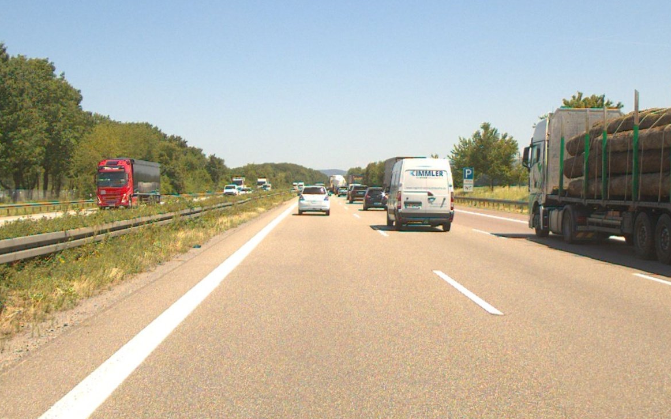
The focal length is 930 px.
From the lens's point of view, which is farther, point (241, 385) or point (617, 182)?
point (617, 182)

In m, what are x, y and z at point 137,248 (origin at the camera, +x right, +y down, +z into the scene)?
(-4.15, 0.78, 19.54)

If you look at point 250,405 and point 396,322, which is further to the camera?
point 396,322

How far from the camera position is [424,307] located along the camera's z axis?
1207 centimetres

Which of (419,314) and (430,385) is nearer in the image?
(430,385)

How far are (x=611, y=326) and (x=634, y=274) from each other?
273 inches

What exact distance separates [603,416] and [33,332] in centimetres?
637

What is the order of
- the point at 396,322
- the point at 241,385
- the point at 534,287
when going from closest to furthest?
the point at 241,385 → the point at 396,322 → the point at 534,287

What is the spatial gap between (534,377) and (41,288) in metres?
7.64

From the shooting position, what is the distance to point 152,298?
41.4ft

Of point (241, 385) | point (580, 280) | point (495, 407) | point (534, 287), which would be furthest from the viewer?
point (580, 280)

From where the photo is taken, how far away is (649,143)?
69.1 ft

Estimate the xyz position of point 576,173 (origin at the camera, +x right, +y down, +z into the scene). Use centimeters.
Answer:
(700, -100, 2706)

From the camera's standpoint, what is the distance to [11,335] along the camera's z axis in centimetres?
976

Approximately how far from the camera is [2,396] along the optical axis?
675cm

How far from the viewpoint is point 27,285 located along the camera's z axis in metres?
12.7

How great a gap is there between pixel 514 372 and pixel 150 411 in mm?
3175

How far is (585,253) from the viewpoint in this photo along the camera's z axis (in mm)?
22690

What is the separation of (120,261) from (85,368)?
356 inches

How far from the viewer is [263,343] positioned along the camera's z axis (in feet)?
30.0

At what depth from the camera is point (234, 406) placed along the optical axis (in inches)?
258

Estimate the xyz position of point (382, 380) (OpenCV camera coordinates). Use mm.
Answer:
(371, 1287, 7401)

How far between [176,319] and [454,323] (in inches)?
129
